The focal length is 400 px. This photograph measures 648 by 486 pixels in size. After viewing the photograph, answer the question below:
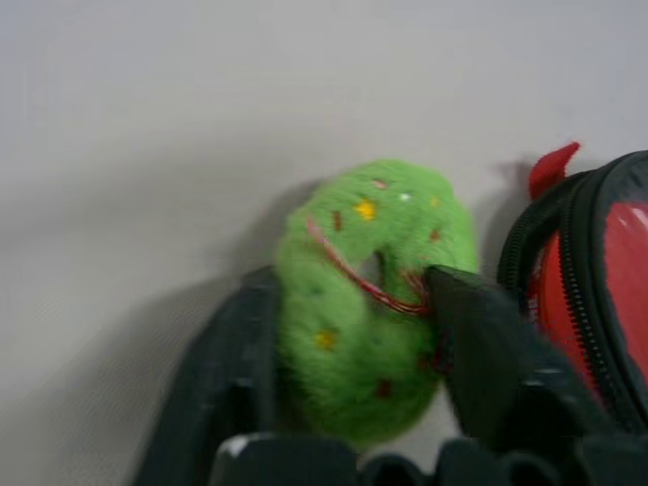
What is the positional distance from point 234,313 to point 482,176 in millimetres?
123

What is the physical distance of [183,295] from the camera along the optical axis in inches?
3.99

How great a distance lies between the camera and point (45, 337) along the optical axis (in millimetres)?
90

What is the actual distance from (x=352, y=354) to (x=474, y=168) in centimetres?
10.5

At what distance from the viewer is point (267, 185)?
0.126m

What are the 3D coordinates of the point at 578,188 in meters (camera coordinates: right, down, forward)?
(0.081, -0.018, 0.125)

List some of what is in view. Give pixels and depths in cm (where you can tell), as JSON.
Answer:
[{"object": "fuzzy green ball", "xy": [370, 293], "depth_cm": 10.0}, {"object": "thin red cord", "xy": [354, 275]}]

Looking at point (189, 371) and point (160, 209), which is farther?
point (160, 209)

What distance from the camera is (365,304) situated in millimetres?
98

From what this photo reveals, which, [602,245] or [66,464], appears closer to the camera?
[66,464]

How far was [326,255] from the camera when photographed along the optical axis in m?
0.100

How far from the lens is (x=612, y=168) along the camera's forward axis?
130mm

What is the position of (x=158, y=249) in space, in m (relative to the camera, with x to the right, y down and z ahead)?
(-0.044, 0.001, 0.107)

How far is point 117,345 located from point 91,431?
18mm

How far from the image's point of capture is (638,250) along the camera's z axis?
0.452ft

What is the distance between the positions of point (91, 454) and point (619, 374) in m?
0.118

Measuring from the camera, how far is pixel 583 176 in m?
0.134
